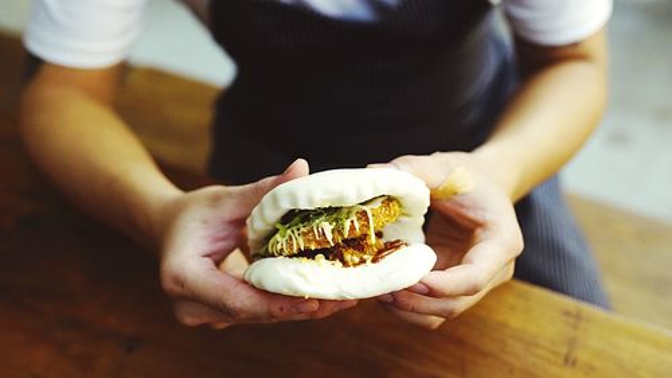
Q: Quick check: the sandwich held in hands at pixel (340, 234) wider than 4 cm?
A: yes
